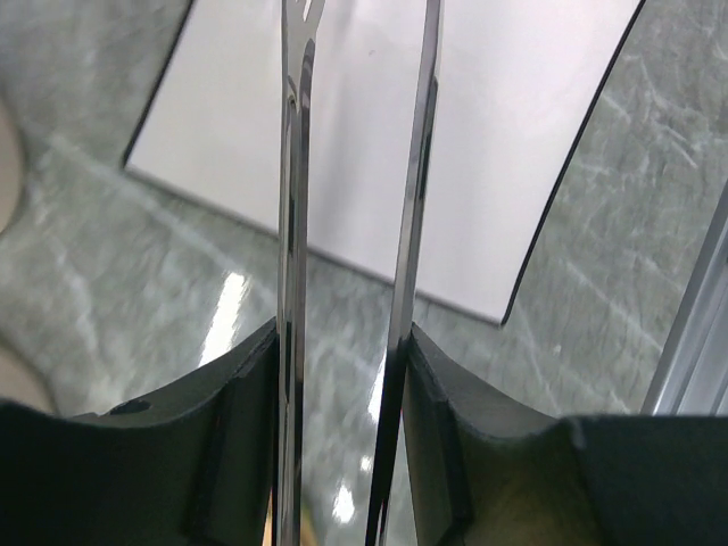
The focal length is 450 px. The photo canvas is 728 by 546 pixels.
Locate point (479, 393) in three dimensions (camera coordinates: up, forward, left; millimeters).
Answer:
(-23, 87, -23)

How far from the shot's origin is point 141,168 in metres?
0.21

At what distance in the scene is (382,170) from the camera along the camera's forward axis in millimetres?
239

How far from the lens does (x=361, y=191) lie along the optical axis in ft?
0.78

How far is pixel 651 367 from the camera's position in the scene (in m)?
0.29

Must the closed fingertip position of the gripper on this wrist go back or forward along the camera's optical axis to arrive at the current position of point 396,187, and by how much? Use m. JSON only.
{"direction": "forward", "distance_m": 0.091}

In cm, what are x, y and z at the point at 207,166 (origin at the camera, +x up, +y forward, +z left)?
(5.5, 22.3, 7.8)

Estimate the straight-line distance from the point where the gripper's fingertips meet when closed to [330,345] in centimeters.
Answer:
11.7

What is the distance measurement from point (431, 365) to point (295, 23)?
0.654 feet

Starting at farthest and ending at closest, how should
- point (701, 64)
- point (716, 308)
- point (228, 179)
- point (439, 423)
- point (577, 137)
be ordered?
1. point (716, 308)
2. point (701, 64)
3. point (577, 137)
4. point (228, 179)
5. point (439, 423)

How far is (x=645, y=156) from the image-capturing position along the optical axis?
27.1 cm

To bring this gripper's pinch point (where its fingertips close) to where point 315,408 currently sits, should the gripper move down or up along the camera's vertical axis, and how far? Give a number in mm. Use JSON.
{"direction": "down", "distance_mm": 62}

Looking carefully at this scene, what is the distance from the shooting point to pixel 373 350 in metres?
0.27

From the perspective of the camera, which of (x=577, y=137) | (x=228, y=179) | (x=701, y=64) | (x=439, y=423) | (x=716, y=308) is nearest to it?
(x=439, y=423)

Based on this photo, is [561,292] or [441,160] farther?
[561,292]

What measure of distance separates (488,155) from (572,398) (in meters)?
0.17

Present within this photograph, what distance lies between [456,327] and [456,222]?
0.218 ft

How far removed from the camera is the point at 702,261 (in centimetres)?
28.6

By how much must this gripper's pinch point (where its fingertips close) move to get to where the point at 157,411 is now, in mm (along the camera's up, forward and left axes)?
(-5, -77, 28)

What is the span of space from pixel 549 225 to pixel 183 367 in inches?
9.16

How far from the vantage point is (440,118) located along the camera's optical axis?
0.789ft

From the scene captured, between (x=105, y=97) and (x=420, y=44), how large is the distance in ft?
0.55

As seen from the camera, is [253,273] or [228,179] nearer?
[228,179]

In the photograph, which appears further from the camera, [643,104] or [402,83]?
[643,104]

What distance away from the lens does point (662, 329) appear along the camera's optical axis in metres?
0.29

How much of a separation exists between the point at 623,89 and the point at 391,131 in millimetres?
148

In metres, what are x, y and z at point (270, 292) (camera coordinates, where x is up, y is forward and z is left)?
(-0.010, 0.255, 0.053)
